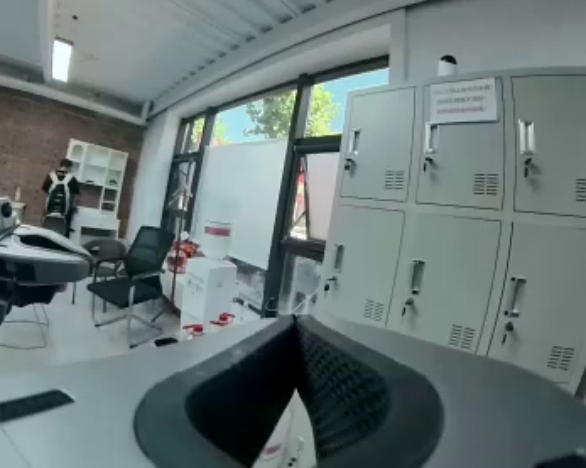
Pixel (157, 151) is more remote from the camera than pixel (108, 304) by 3.6 feet.
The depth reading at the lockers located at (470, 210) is 2.3 feet.
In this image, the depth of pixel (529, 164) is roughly 1.9 feet.
